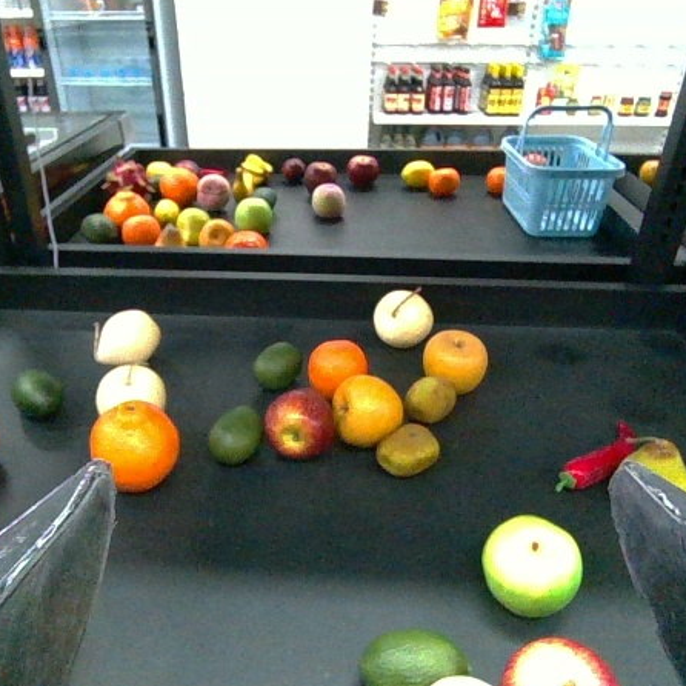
Prompt: In the left-right direction, how far is the lime at (411, 666) from the fingers? Measure in cm.
Response: Should be 7.0 cm to the right.

Prompt: Along the approach direction, how far must the gripper still advance to reach the lime at (411, 666)? Measure in cm.
Response: 20.3 cm or so.

